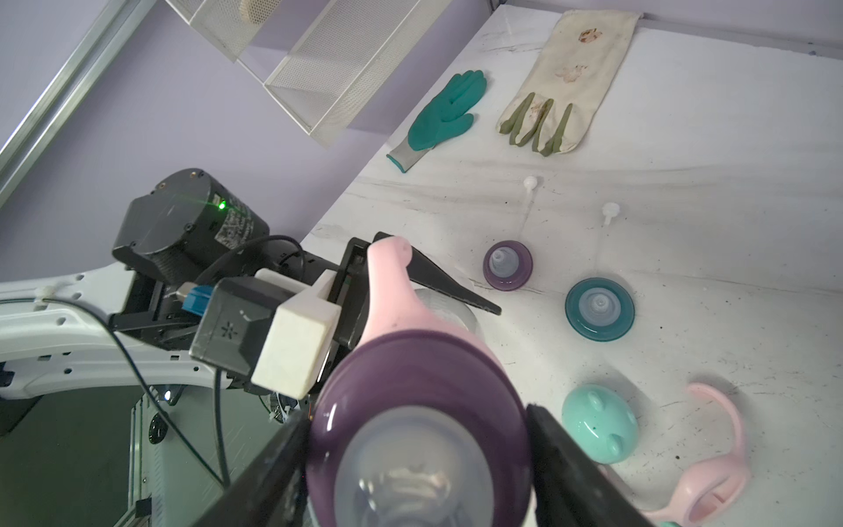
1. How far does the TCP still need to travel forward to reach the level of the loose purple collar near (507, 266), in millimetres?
Roughly 284 millimetres
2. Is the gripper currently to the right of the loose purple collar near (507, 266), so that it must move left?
No
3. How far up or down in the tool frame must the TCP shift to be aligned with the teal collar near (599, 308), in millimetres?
103 millimetres down
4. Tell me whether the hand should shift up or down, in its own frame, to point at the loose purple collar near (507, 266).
Down
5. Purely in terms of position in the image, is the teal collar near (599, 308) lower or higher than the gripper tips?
Higher
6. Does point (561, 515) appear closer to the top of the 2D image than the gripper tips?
No
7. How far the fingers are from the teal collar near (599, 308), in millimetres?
Roughly 303 millimetres
